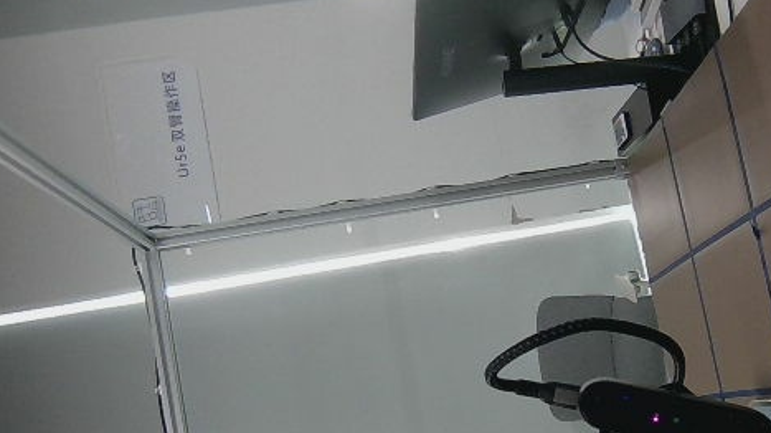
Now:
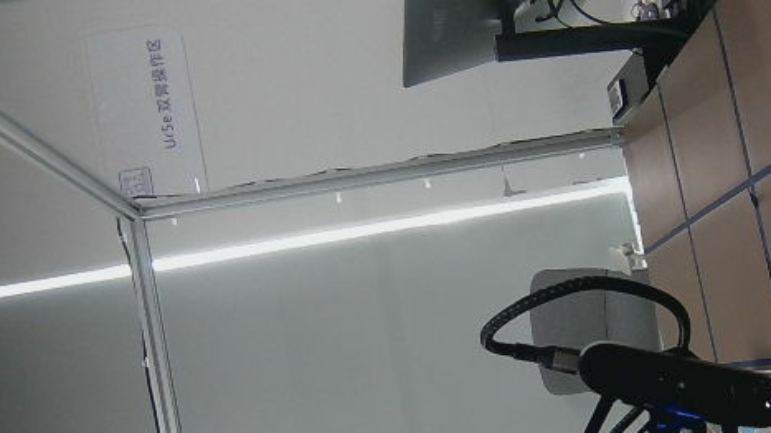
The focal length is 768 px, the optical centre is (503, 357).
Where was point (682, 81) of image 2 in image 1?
[685, 115]
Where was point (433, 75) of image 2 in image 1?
[442, 108]
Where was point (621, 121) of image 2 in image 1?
[626, 153]
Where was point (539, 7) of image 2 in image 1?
[545, 44]
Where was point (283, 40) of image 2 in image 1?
[294, 72]
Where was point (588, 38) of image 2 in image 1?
[593, 74]
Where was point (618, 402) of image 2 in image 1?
out of view
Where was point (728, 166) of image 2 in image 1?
[730, 198]
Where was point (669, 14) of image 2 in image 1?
[672, 49]
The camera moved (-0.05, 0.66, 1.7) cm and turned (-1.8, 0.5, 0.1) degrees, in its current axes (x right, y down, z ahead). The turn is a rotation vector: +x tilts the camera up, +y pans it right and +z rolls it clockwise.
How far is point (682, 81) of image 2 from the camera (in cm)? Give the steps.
Match in image 1: (685, 115)
Lens distortion: small
Without the rotation = (685, 115) rotated by (1.8, -0.5, -0.1) degrees = (679, 88)
Shift in y = 88 - 81 = 7 px, too small to triangulate
Estimated depth: about 117.2 cm
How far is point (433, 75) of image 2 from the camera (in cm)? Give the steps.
Match in image 1: (442, 108)
Lens distortion: small
Without the rotation = (442, 108) rotated by (1.8, -0.5, -0.1) degrees = (434, 81)
Shift in y = 81 - 75 = 6 px, too small to triangulate
Estimated depth: about 135.1 cm
